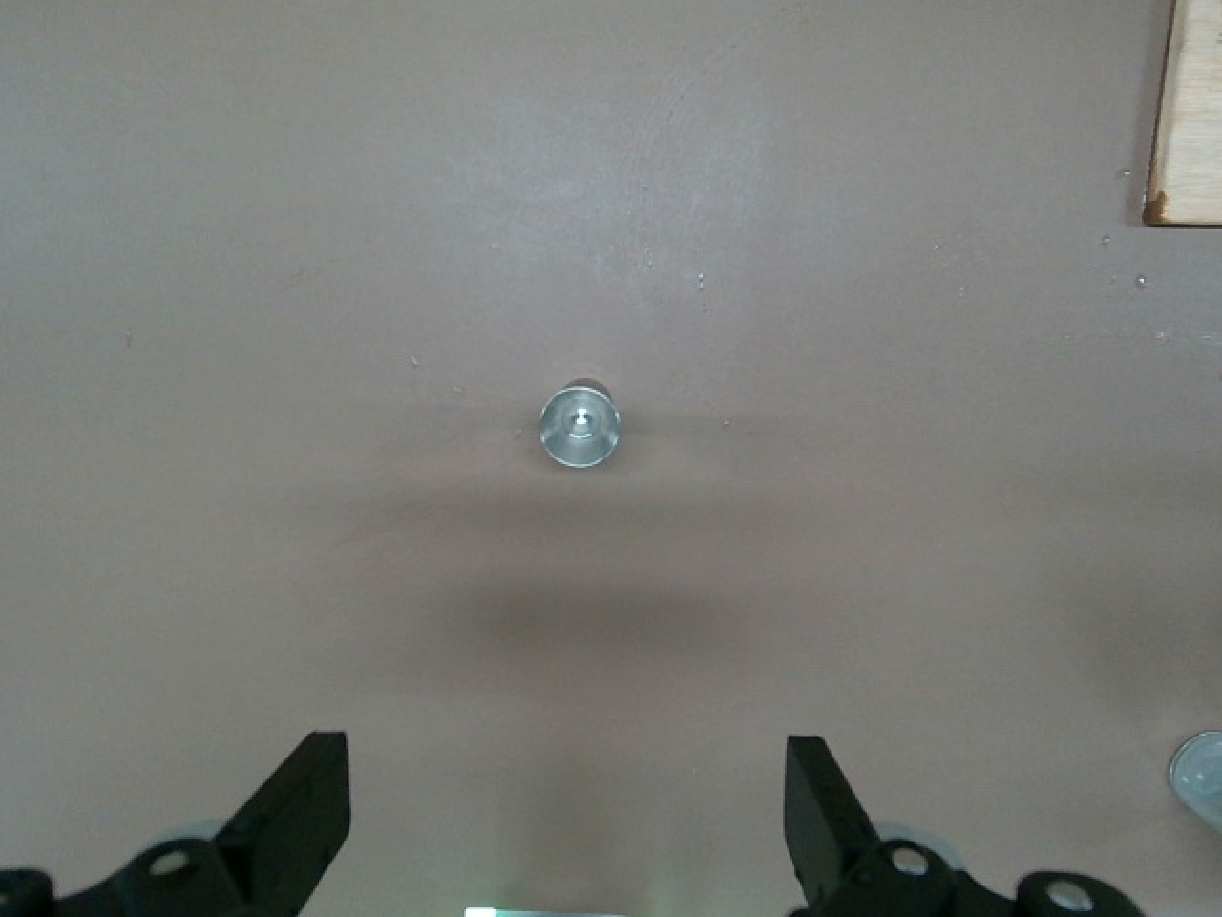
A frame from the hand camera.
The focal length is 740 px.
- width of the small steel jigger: 0.048 meters.
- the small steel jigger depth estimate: 0.439 meters.
